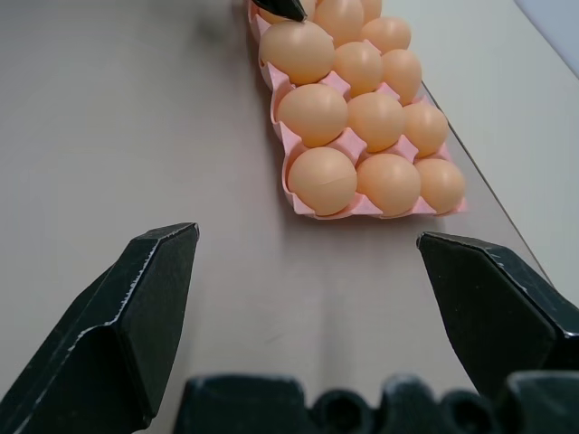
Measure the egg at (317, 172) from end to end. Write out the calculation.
Real size ≈ 3.8 cm
Edge pixels: (299, 156), (350, 202)
Size in pixels = √((350 − 299)² + (202 − 156)²) = 69 px
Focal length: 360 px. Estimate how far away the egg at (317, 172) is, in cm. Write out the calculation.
Distance from the camera = focal length × real size ÷ size in pixels = 360 × 3.8 ÷ 69 = 19.8 cm
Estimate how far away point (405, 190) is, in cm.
20.9
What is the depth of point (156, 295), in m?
0.070
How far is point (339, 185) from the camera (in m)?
0.191
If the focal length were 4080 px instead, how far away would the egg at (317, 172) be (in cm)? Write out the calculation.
Distance from the camera = focal length × real size ÷ size in pixels = 4080 × 3.8 ÷ 69 = 224.7 cm
